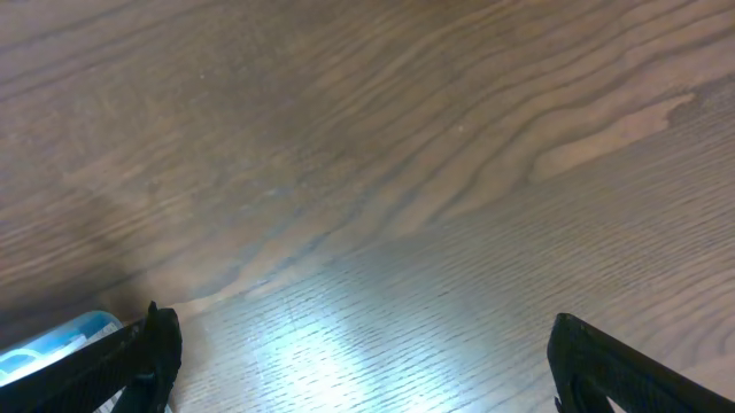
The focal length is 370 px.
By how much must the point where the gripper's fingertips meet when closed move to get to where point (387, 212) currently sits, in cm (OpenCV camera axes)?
(1.7, -2.9, 17.1)

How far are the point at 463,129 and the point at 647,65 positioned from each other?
5.21 inches

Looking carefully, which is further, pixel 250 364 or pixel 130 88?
pixel 250 364

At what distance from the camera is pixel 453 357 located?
0.28 m

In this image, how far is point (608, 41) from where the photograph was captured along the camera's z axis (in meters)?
0.25

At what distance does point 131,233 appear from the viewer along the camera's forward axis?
0.27 m

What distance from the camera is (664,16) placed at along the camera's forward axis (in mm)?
248

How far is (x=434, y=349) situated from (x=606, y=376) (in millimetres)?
220

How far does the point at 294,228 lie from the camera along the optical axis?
10.50 inches

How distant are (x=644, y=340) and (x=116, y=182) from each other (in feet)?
1.33

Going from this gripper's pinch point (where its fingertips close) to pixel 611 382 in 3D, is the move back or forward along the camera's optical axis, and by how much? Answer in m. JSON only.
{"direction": "back", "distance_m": 0.022}

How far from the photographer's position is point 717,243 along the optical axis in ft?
0.88

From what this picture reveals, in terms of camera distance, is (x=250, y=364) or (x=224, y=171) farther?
(x=250, y=364)

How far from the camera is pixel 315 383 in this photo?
284 mm

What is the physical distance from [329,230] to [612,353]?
0.21 meters

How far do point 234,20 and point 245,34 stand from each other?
0.038 feet

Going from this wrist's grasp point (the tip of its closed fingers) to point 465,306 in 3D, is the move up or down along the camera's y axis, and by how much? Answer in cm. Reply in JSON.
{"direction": "down", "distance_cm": 4.1}

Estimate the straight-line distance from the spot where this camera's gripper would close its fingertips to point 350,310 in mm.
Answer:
186

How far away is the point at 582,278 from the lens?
273 millimetres

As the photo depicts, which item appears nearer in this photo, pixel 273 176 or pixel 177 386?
pixel 273 176

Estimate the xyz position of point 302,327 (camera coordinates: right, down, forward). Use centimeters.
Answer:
(-4.6, 9.1, 27.7)

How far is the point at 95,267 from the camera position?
0.27 meters

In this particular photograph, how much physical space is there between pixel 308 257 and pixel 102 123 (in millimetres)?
170

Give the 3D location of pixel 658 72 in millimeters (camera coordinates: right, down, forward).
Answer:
(202, -91, 253)

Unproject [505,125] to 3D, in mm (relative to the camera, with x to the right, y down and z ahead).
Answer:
(98, -55, 258)
